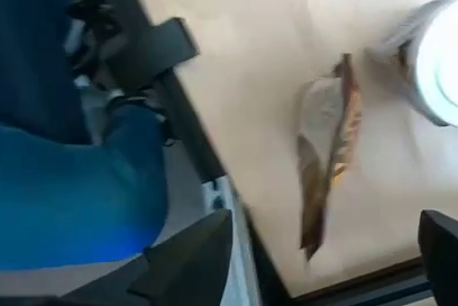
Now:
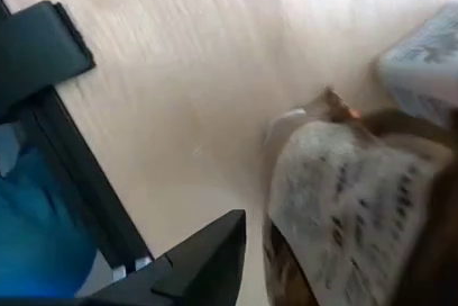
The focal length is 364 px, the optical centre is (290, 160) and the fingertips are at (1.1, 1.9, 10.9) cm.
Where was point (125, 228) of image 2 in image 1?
[209, 157]
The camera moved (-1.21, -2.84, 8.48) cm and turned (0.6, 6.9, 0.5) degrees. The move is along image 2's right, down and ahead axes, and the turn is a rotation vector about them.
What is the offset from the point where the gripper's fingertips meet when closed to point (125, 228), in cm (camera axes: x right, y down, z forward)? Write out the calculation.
Same point in image 1: (209, 157)
Lens distortion: small
Corrected for the turn = (209, 157) rotated by (-0.6, -6.9, -0.5) degrees = (161, 162)
Parallax in y = 162 − 228 = -66 px
Pixels from centre = 162 − 160 = 2 px
Depth = (focal length × move down − pixels from centre × move ahead) / parallax = (364 × (-2.84) − 2 × 8.48) / (-66) = (-1033.76 − 16.96) / (-66) = -1050.72 / (-66) = 15.9 cm
Right of the camera = (x − centre x) × depth / focal length = (125 − 290) × 15.9 / 364 = -7.2 cm
Down from the camera = (y − centre y) × depth / focal length = (228 − 160) × 15.9 / 364 = 3.0 cm
Offset = (right, down, depth) − fingertips = (-7.2, 3.0, 15.9) − (1.1, 1.9, 10.9) = (-8.3, 1.1, 5.0) cm
Is that point where the fingertips would close? no
